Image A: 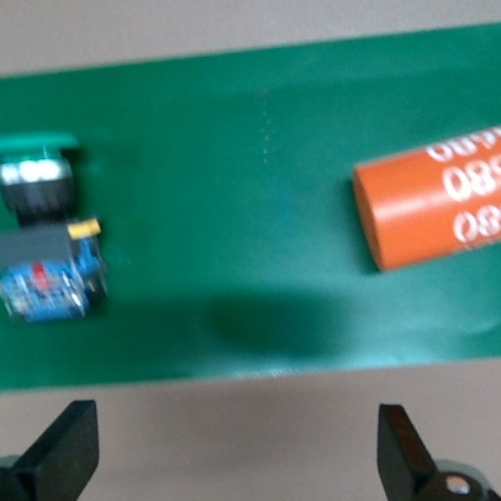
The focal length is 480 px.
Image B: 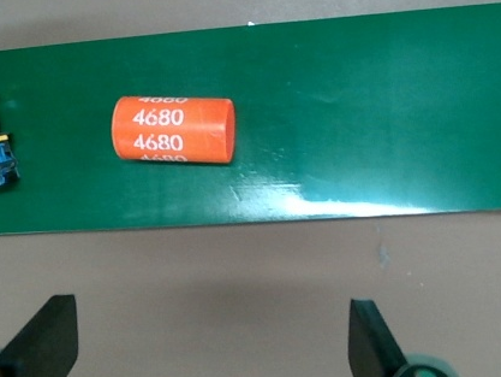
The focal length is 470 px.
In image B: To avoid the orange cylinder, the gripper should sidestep right.
